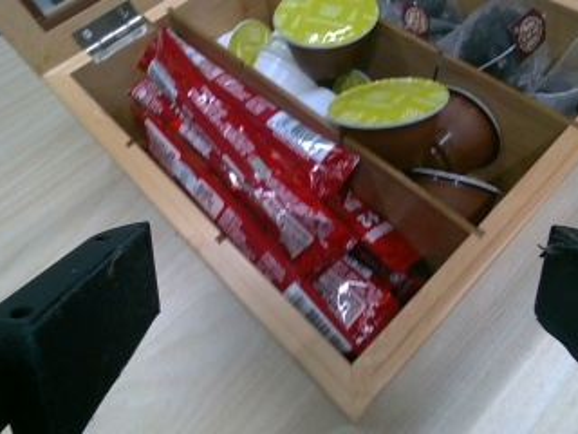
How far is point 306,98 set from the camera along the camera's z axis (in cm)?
21.4

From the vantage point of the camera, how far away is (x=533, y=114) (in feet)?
0.56

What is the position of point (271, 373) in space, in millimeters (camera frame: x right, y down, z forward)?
(-9, 80, 201)

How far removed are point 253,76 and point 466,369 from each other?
180 millimetres

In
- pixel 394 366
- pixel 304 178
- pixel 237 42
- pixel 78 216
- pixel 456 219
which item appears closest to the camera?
pixel 394 366

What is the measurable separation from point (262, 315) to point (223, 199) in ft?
0.18

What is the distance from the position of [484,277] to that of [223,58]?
0.604 feet

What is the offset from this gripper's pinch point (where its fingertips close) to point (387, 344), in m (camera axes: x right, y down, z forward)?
(0.017, 0.035, 0.016)

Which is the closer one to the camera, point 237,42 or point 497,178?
point 497,178

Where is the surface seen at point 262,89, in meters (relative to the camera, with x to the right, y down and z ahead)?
(-0.013, -0.064, 0.197)

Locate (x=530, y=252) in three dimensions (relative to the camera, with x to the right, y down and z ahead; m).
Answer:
(0.135, 0.020, 0.211)

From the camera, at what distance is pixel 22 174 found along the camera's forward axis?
289mm

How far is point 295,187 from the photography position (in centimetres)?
16.1

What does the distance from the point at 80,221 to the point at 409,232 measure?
20.9 cm

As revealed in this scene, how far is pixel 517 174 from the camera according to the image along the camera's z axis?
7.82 inches

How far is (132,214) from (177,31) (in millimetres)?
116

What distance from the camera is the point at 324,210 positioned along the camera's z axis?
15.3 centimetres

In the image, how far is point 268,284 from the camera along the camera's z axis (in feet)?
0.47

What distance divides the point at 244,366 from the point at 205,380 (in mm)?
21

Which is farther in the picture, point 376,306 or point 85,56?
point 85,56

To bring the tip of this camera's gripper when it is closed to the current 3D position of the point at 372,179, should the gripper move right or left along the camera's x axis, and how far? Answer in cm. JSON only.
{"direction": "right", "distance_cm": 2.2}

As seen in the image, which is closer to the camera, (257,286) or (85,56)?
(257,286)

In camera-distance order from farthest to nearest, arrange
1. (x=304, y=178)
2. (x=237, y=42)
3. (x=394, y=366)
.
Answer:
(x=237, y=42) → (x=304, y=178) → (x=394, y=366)

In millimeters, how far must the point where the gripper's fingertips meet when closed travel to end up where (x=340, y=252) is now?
46

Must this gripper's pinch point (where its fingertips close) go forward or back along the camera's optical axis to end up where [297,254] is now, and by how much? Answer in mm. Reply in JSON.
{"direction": "forward", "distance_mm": 46}

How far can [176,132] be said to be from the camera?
189mm

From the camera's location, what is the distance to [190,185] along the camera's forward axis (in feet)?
0.57
